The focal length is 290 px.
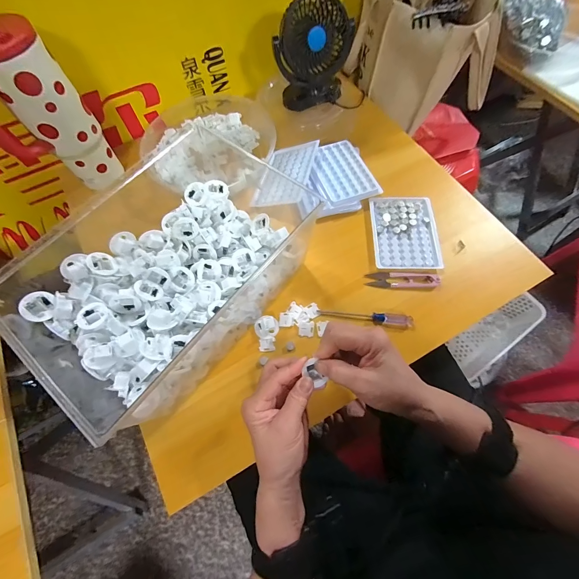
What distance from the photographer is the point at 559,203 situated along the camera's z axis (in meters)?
1.06

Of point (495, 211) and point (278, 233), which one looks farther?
point (495, 211)

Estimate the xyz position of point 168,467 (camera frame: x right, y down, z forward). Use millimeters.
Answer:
(-141, 208, 343)

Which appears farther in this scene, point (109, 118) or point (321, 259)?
point (109, 118)

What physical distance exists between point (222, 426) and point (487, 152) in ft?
4.69

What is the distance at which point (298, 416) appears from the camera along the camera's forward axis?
0.31 m

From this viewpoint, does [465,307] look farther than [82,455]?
No

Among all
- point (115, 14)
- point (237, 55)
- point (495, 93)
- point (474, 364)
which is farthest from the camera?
point (495, 93)

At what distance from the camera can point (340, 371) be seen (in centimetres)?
30.0

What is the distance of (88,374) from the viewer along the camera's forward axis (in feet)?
1.02

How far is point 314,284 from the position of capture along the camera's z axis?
0.43m

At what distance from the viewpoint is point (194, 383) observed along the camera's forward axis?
1.188ft

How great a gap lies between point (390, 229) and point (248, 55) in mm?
432

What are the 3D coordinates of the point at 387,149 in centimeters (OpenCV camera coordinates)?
(18.2, -26.0, 54.6)

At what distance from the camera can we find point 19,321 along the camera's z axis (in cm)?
30.5

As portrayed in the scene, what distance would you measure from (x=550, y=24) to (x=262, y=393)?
0.93 metres

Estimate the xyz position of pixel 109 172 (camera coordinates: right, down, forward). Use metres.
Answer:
(-0.302, -0.197, 0.492)

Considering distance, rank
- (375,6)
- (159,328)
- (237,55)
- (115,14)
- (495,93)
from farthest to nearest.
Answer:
(495,93) → (237,55) → (375,6) → (115,14) → (159,328)

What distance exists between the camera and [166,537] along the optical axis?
703mm

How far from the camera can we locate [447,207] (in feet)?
1.56

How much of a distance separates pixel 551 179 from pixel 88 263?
4.571 ft

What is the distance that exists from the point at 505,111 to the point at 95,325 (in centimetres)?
178.0

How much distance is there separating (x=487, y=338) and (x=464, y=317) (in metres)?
0.52
